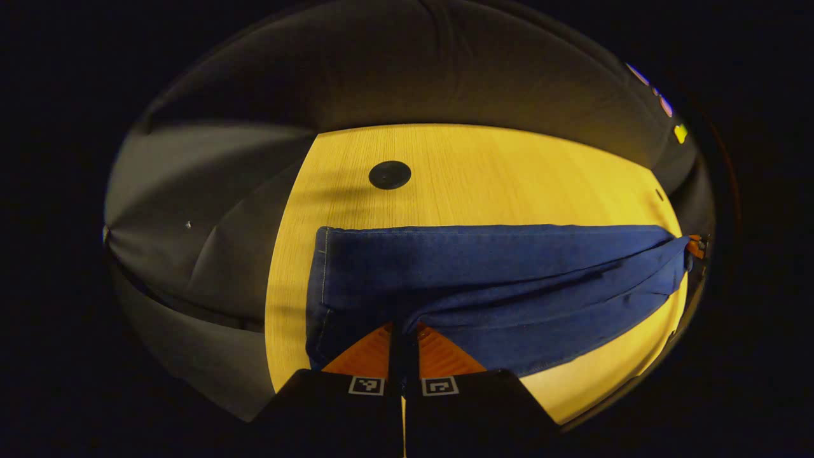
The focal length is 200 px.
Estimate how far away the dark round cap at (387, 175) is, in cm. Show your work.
True span ≈ 5.2 cm
Opposite edges: (368, 175), (411, 175)
Span in pixels = 411 − 368 = 43 px
Distance = focal length × true span ÷ span in pixels = 200 × 5.2 ÷ 43 = 24.2 cm
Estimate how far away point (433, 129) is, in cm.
26.7
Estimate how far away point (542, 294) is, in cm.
16.5
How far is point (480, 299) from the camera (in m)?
0.165
